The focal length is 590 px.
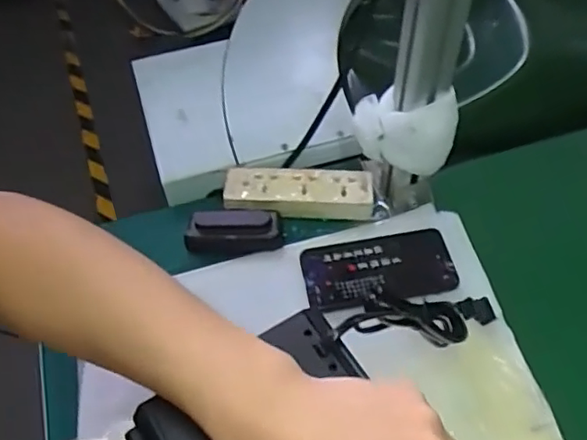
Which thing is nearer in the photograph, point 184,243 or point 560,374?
point 184,243

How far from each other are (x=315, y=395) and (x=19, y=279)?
19.5 cm

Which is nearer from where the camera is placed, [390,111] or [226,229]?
[390,111]

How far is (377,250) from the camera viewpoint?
0.631m

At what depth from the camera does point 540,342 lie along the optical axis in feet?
2.412

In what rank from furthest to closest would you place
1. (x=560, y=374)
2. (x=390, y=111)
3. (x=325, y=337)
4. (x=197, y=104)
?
(x=197, y=104), (x=560, y=374), (x=390, y=111), (x=325, y=337)

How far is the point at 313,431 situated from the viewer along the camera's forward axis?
0.293 metres

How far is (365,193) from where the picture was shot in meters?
0.660

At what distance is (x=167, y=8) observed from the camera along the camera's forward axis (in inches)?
103.90

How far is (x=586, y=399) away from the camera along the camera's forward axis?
0.713 meters

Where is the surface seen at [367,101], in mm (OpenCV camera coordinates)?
(75, -120, 595)

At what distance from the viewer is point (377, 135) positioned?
1.944 ft

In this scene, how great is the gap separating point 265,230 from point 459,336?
0.237 m

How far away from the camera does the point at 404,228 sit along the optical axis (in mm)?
654

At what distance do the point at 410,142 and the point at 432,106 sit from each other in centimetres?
4.3

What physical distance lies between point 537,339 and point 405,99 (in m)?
0.375

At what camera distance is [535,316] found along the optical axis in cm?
74.6

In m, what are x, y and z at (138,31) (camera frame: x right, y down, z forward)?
(-0.720, -0.878, 2.719)

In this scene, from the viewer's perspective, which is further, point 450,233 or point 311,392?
point 450,233

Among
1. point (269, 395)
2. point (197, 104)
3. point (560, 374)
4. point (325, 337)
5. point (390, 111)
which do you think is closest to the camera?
point (269, 395)

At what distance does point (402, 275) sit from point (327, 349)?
26.0 centimetres

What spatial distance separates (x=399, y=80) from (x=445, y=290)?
21.4 centimetres

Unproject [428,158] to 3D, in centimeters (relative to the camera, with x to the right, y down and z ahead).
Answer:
(13.6, -6.2, 59.2)
